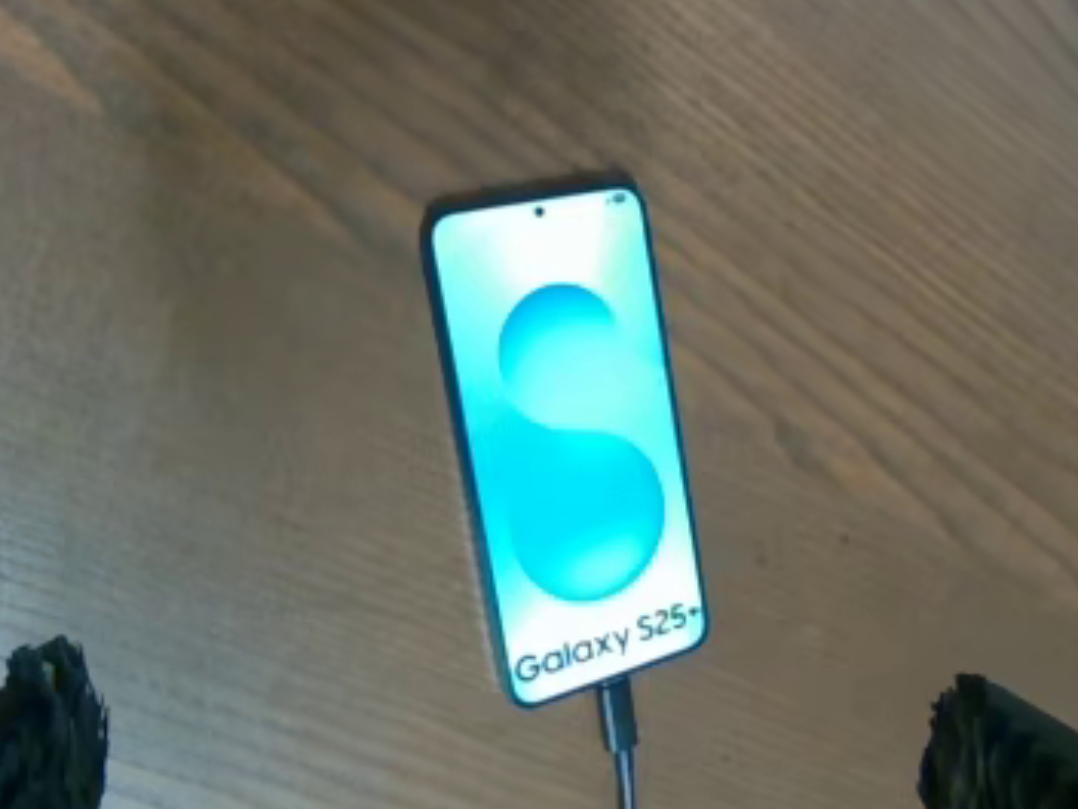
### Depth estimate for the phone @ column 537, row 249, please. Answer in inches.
12.0 in

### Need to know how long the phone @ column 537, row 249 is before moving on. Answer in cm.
15.8 cm

